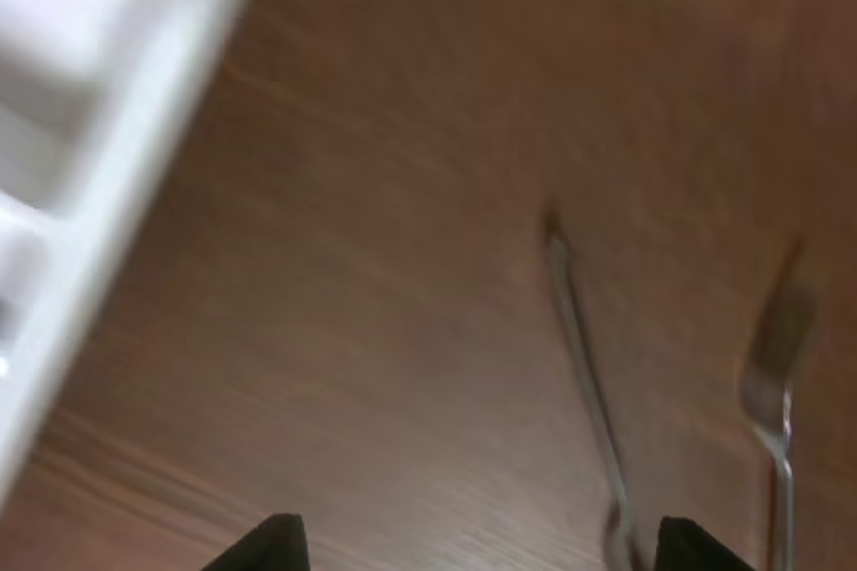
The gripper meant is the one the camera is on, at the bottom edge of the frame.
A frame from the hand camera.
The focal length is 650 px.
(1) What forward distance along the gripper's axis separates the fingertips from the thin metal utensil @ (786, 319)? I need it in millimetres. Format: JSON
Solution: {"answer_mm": 163}
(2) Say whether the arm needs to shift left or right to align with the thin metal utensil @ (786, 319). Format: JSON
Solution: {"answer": "right"}
